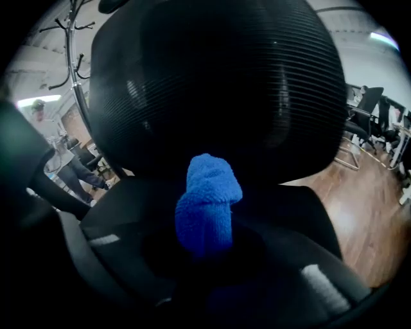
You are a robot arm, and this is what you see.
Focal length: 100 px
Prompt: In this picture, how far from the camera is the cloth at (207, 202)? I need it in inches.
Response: 2.7 inches

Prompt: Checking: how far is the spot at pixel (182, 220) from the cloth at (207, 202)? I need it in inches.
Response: 1.0 inches

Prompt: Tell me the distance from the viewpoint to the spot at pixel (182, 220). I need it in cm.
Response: 6.7 centimeters

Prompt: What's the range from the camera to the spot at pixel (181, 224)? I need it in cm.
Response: 6.7 centimeters

